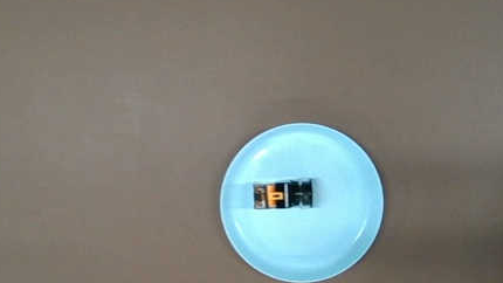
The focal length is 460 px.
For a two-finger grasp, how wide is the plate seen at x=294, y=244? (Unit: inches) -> roughly 7.3 inches
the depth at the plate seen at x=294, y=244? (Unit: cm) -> That's 54.1 centimetres.
